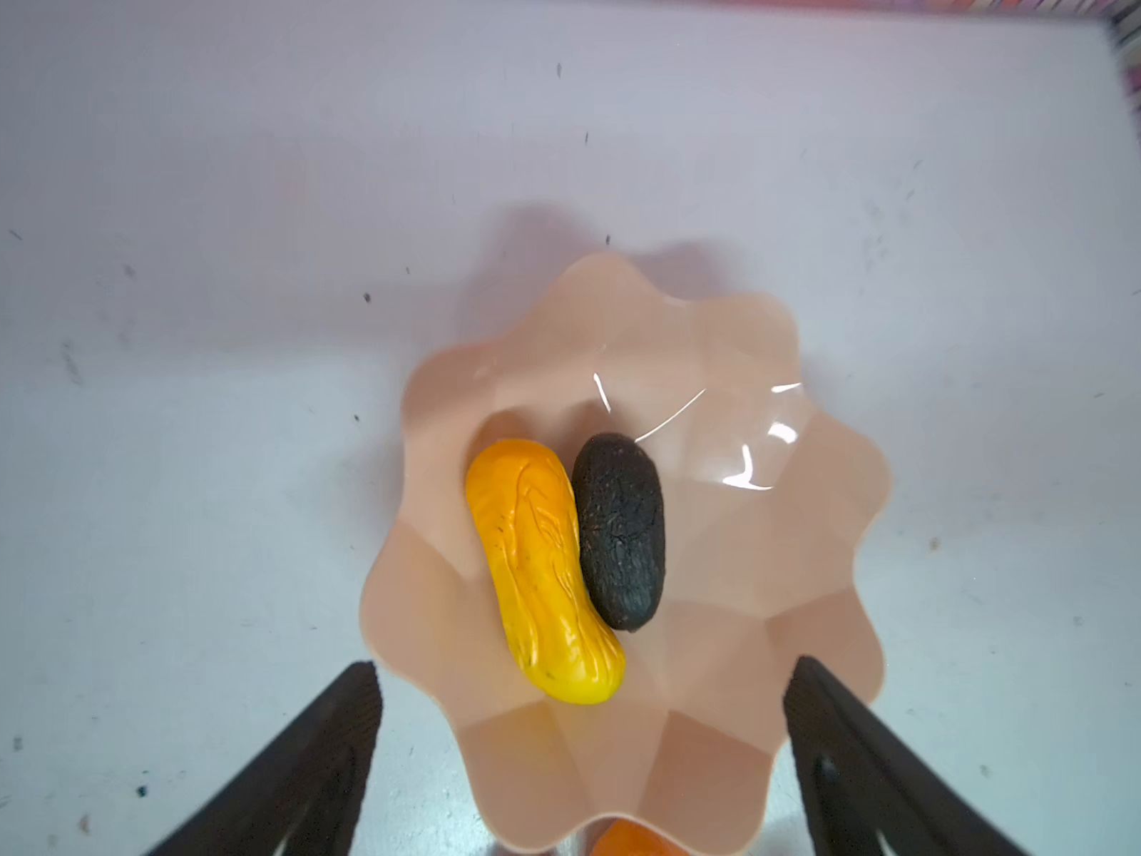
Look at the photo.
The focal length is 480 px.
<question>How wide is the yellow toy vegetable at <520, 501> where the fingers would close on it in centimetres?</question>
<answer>4.0 cm</answer>
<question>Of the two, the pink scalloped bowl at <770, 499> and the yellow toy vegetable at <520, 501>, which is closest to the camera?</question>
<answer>the yellow toy vegetable</answer>
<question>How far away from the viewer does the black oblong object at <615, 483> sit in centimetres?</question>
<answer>23.0 cm</answer>
